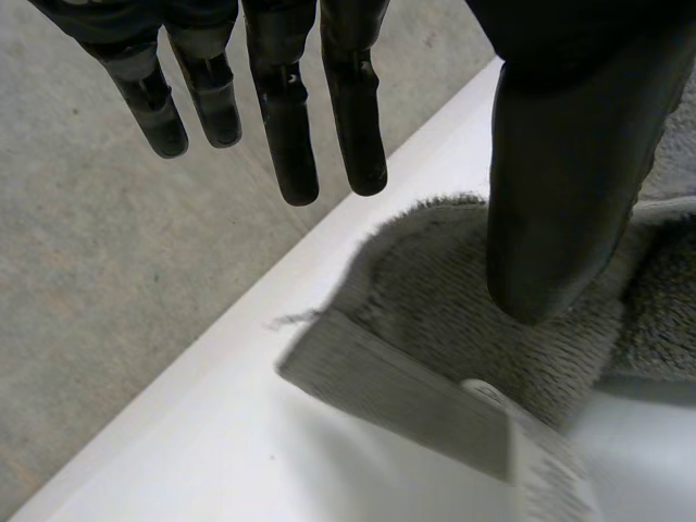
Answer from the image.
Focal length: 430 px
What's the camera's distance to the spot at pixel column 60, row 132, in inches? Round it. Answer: Approx. 21 inches
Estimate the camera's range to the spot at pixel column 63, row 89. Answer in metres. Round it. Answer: Approx. 0.52 metres
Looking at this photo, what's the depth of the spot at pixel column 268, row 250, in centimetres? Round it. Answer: Approx. 65 centimetres
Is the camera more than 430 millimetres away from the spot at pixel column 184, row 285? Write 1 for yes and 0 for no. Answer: 1
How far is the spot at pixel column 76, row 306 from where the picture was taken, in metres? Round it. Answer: Approx. 0.54 metres
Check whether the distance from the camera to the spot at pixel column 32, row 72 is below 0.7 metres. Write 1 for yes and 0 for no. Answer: 1
